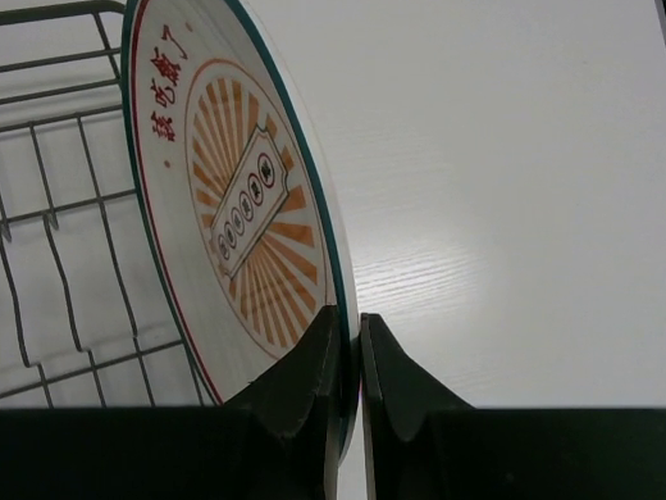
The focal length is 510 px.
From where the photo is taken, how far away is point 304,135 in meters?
0.130

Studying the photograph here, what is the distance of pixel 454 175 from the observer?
420 mm

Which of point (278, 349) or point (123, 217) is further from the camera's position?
point (123, 217)

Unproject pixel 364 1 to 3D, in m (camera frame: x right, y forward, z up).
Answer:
(0.027, 0.424, 0.210)

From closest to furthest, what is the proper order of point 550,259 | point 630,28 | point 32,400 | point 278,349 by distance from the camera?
point 278,349 < point 32,400 < point 550,259 < point 630,28

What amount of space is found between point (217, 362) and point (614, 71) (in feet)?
1.445

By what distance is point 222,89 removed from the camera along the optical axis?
0.185 meters

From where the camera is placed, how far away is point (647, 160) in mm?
454

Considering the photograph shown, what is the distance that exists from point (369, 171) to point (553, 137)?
0.174 metres

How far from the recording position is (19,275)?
1.170 feet

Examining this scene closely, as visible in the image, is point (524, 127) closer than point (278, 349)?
No

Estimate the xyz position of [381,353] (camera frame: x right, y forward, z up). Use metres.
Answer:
(0.010, 0.107, -0.022)

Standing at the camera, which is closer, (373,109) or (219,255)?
(219,255)

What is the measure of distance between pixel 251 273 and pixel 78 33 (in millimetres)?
287

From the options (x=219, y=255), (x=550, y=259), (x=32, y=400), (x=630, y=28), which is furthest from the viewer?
(x=630, y=28)

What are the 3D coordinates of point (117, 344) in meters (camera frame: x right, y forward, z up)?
(-0.152, 0.362, -0.067)

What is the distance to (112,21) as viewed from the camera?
38.7 centimetres

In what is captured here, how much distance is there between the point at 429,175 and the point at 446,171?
1.5 centimetres

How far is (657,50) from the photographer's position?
470 millimetres

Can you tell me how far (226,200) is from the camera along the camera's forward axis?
212 mm

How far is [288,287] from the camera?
0.187m

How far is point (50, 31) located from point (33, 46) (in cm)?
1.7

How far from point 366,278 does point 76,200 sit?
221mm
